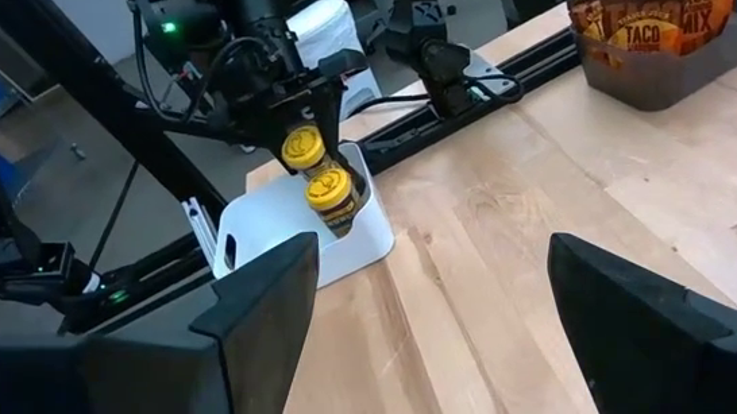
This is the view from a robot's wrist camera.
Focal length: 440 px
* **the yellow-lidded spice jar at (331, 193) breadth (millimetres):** 58
